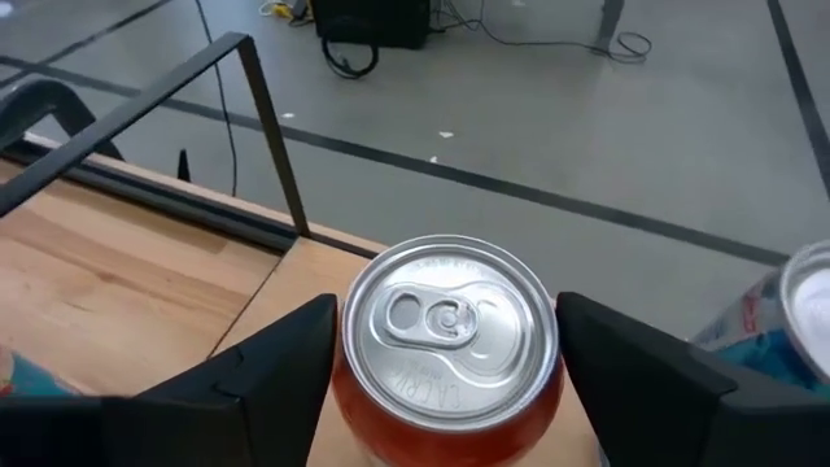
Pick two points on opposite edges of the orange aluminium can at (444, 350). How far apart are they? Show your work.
True span ≈ 5.3 cm
Opposite edges: (339, 350), (558, 350)
Span in pixels = 558 - 339 = 219 px
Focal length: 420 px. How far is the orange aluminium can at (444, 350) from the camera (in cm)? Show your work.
Depth = focal length · true span / span in pixels = 420 · 5.3 / 219 = 10.2 cm
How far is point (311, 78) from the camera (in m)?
2.089
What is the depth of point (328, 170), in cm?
163.8
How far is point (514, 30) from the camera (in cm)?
240.8
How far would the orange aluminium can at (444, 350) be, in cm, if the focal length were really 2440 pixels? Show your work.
Depth = focal length · true span / span in pixels = 2440 · 5.3 / 219 = 59.1 cm
